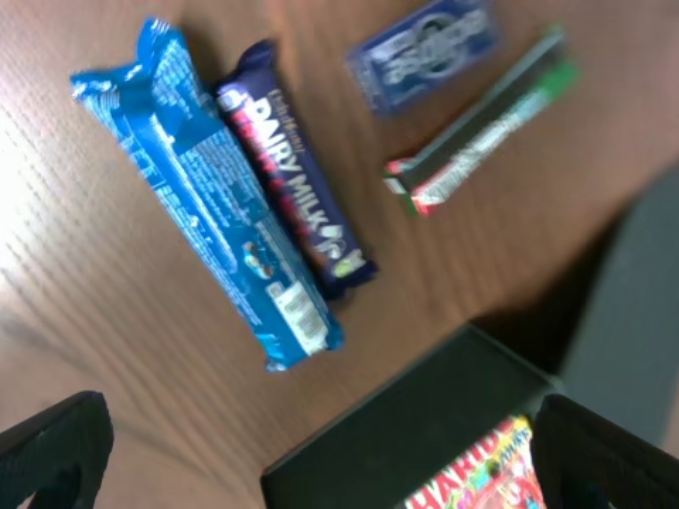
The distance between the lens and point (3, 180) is 21 cm.
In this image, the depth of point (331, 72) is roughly 25 cm.
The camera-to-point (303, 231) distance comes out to 25 cm.
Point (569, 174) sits 33 cm from the camera.
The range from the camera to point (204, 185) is 20 cm.
